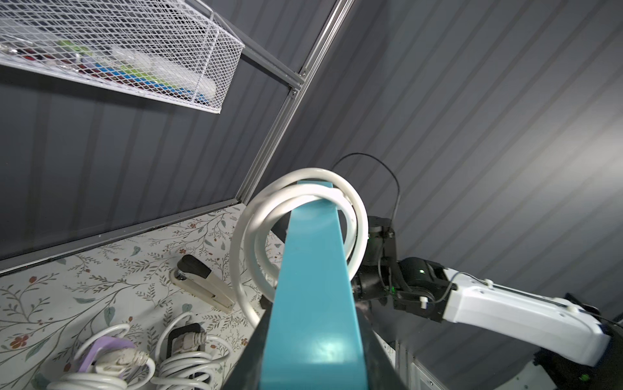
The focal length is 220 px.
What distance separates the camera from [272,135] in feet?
2.49

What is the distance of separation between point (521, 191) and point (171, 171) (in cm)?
85.9

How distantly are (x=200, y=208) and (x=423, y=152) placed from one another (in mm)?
679

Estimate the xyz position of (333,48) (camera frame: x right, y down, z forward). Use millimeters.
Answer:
(66, -413, 661)

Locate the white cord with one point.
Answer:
(310, 174)

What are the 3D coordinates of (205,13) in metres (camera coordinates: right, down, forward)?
(-0.169, -0.270, 0.347)

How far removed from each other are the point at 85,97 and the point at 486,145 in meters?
0.81

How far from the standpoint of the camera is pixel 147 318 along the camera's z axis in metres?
0.39

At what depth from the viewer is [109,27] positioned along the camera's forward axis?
24.9 centimetres

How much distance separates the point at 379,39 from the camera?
611mm

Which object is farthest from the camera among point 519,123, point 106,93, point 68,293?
point 519,123

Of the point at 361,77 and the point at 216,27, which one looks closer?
the point at 216,27

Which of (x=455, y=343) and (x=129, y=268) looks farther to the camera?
(x=455, y=343)

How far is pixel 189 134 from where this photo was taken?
0.50m

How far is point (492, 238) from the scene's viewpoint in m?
0.58

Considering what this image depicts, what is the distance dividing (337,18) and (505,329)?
751 millimetres

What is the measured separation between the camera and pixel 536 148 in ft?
1.70

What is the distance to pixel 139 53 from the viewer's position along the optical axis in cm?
27.4
